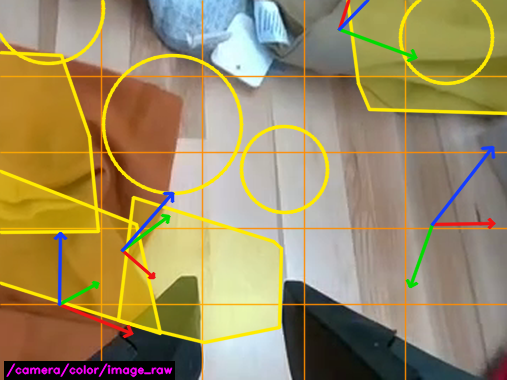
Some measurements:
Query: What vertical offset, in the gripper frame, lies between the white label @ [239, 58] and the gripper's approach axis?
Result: Up: 4.8 centimeters
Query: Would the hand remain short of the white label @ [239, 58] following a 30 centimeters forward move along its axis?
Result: No
